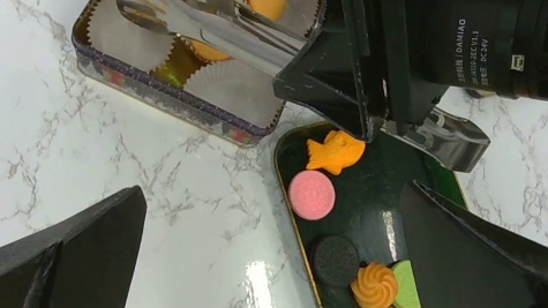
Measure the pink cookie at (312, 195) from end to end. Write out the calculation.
Actual span: about 4.3 cm
Edges: (312, 171), (312, 219)
Span in pixels = 219 - 171 = 48 px
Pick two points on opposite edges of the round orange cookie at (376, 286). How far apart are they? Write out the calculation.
Actual span: about 4.0 cm
Edges: (354, 297), (395, 277)
Span in pixels = sqrt((395 - 354)^2 + (297 - 277)^2) = 46 px
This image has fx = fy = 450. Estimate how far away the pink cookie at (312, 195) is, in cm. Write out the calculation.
Depth = focal length * actual span / span in pixels = 450 * 4.3 / 48 = 40.3 cm
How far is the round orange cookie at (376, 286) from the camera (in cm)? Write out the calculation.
Depth = focal length * actual span / span in pixels = 450 * 4.0 / 46 = 39.1 cm
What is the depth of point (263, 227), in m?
0.394
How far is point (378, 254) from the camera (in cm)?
42.1
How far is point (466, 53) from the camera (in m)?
0.185
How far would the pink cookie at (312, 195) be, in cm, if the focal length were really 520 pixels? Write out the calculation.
Depth = focal length * actual span / span in pixels = 520 * 4.3 / 48 = 46.6 cm
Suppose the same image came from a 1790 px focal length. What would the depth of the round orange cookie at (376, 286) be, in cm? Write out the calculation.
Depth = focal length * actual span / span in pixels = 1790 * 4.0 / 46 = 155.7 cm
